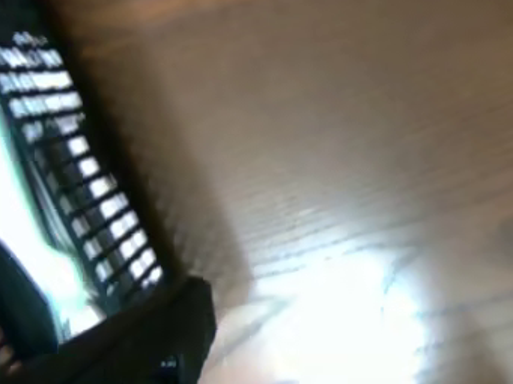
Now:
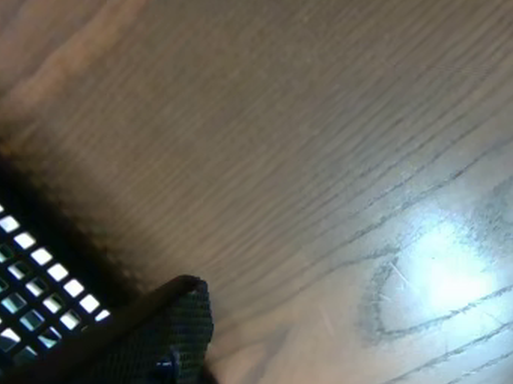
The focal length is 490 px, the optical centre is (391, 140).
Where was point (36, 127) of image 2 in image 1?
[134, 41]
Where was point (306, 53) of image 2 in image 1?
[411, 63]
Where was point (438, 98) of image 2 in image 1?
[499, 131]
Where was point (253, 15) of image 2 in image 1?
[381, 19]
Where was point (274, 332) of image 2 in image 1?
[283, 293]
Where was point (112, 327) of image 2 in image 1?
on the gripper
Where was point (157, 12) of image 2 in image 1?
out of view
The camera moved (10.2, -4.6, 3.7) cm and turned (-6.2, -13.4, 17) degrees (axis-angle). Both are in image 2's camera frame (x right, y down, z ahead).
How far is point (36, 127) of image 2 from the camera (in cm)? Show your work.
In image 1: (134, 41)
Lens distortion: small
With the camera's turn undone = (134, 41) rotated by (6.2, 13.4, -17) degrees = (238, 55)
Disparity in x = 238 - 36 = 202 px
Pixels from centre = 238 - 391 = -153 px
Depth = (focal length * move right - pixels from centre * move ahead) / disparity = (490 * 10.2 - (-153) * 3.7) / 202 = (4998 - (-566.1)) / 202 = 5564.1 / 202 = 27.5 cm
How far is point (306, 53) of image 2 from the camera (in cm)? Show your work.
In image 1: (411, 63)
Lens distortion: small
With the camera's turn undone = (411, 63) rotated by (6.2, 13.4, -17) degrees = (496, -16)
Disparity in x = 496 - 306 = 190 px
Pixels from centre = 496 - 391 = 105 px
Depth = (focal length * move right - pixels from centre * move ahead) / disparity = (490 * 10.2 - 105 * 3.7) / 190 = (4998 - 388.5) / 190 = 4609.5 / 190 = 24.3 cm
